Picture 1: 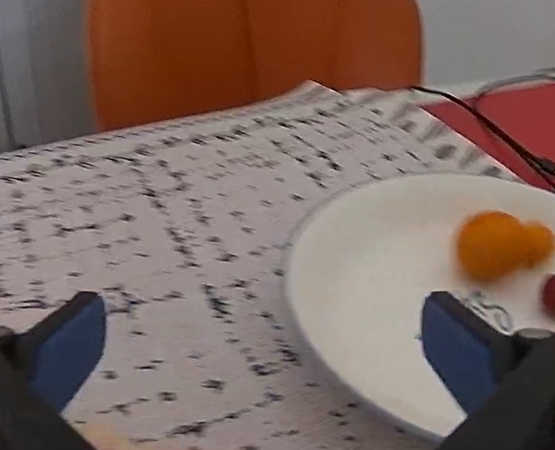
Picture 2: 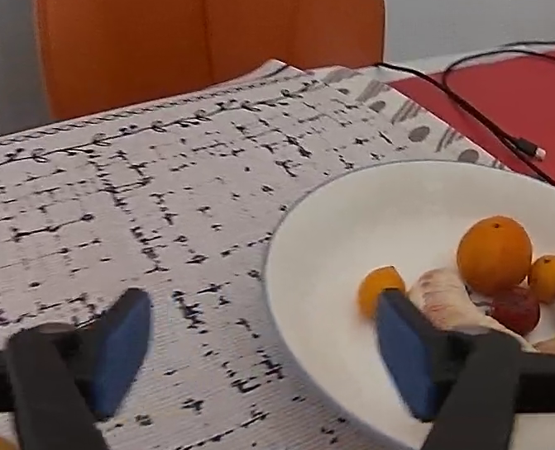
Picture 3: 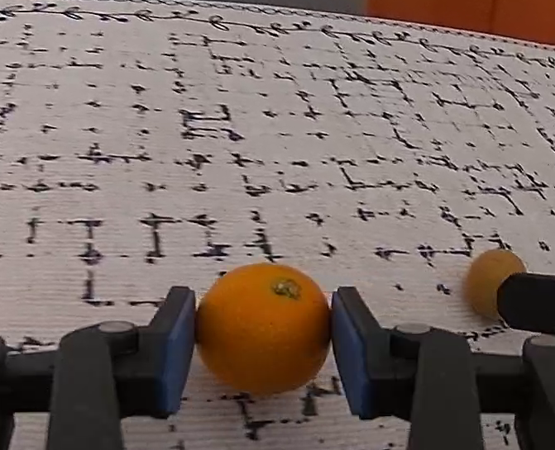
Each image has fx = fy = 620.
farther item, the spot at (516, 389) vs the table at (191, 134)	The table at (191, 134)
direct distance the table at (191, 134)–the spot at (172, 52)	3.3 inches
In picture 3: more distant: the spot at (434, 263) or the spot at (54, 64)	The spot at (54, 64)
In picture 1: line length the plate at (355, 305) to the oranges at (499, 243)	3.4 inches
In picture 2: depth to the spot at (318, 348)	10.3 inches
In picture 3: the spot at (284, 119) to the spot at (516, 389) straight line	9.1 inches
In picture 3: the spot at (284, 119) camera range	12.2 inches
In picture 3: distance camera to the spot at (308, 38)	15.5 inches
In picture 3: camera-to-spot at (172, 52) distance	13.5 inches
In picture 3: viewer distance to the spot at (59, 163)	9.9 inches
